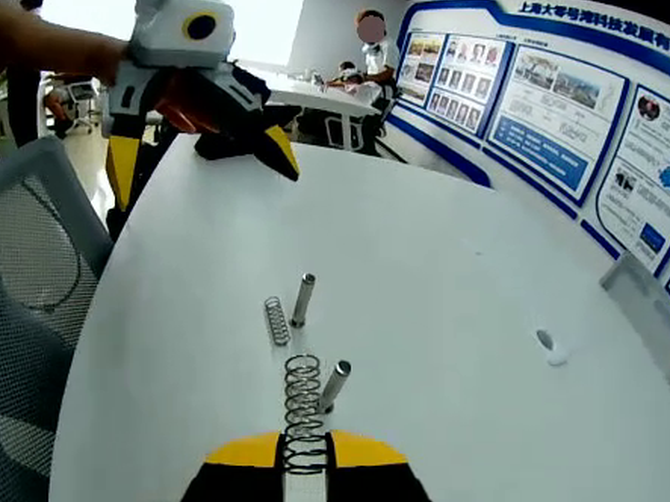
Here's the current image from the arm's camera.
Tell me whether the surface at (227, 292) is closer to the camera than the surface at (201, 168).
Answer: yes
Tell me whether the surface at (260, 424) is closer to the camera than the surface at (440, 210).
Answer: yes
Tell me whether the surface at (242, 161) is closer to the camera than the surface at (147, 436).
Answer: no
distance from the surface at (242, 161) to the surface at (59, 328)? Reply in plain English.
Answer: The distance is about 19.5 inches.
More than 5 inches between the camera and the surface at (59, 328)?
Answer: yes
